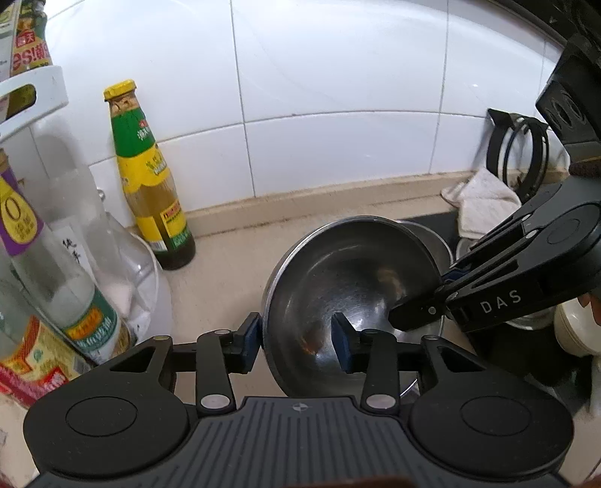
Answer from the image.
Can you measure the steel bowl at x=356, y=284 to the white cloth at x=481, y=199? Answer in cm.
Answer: Approx. 41.7 cm
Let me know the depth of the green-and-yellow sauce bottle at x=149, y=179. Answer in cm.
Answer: Approx. 28.7 cm
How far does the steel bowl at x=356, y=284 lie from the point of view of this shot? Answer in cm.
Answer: Approx. 17.4 cm
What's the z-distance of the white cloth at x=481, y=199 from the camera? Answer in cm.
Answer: Approx. 43.7 cm
